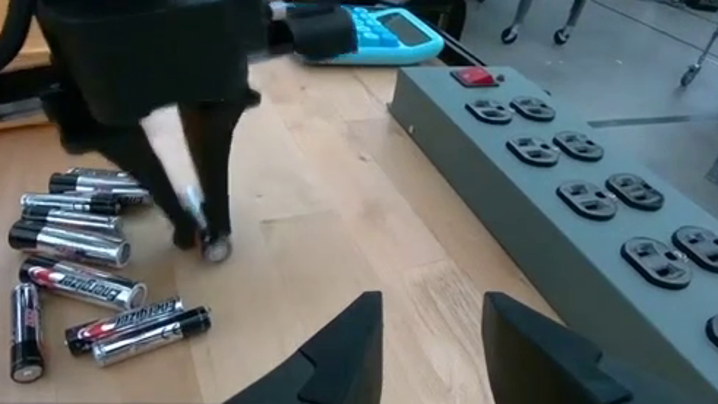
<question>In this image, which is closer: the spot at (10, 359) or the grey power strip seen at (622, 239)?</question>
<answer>The spot at (10, 359)</answer>
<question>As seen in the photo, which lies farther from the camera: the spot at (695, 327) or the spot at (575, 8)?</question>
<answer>The spot at (575, 8)</answer>
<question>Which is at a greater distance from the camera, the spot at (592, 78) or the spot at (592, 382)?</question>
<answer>The spot at (592, 78)</answer>
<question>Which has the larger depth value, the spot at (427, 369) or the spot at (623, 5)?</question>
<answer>The spot at (623, 5)</answer>
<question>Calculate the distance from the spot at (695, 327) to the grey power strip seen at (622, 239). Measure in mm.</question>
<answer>54 millimeters</answer>
